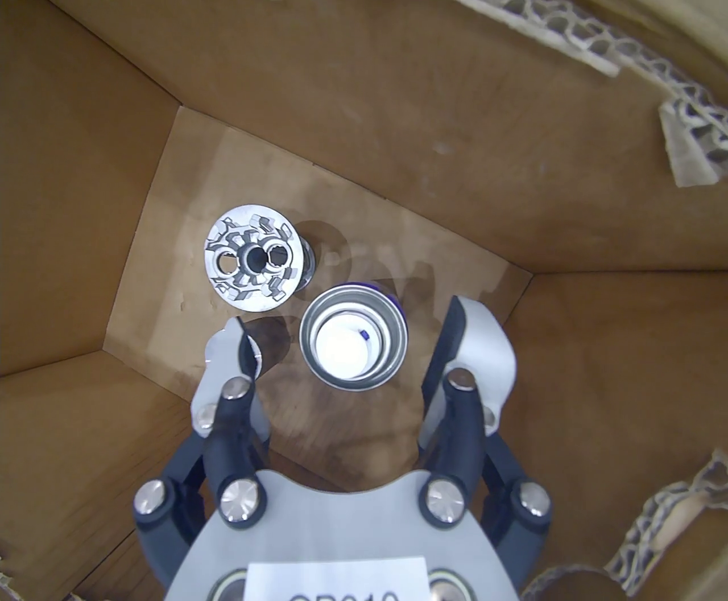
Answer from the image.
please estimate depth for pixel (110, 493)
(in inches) 5.8 inches.
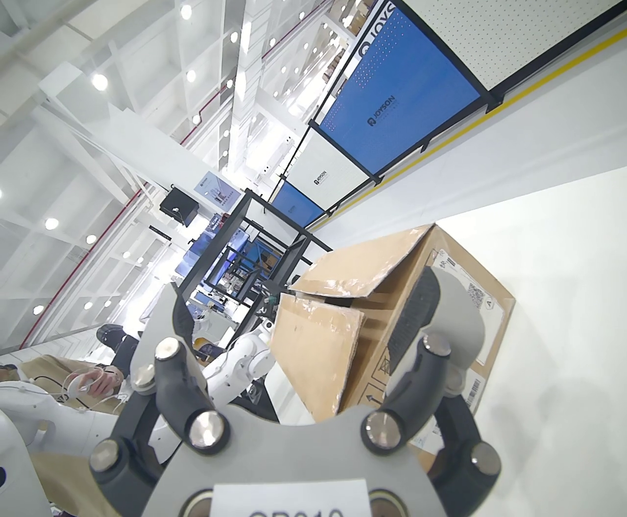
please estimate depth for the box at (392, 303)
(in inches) 9.7 inches.
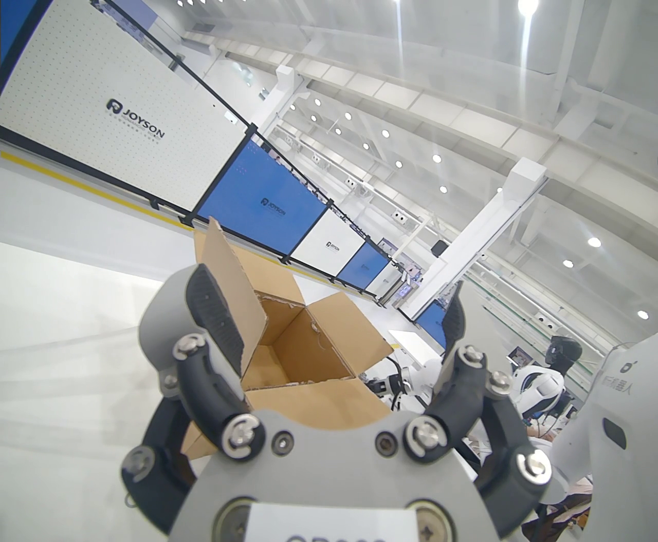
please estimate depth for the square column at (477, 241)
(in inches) 306.9 inches.
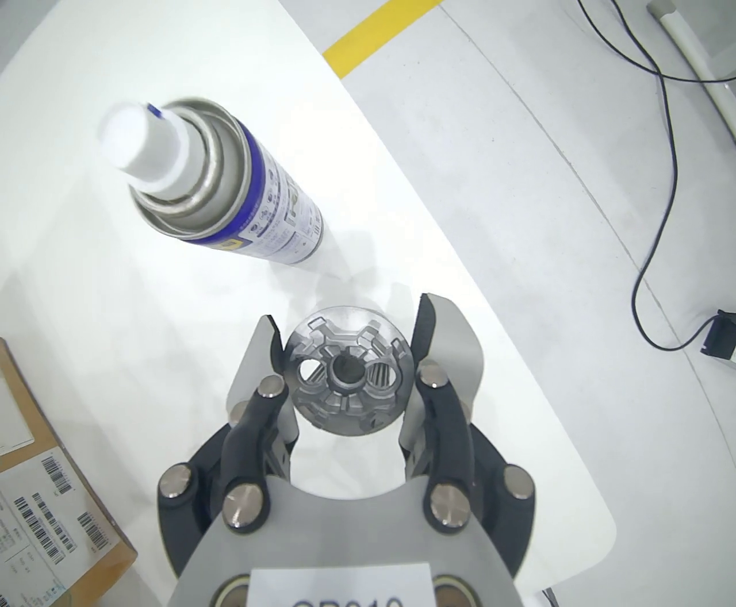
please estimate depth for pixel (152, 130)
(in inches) 2.5 inches.
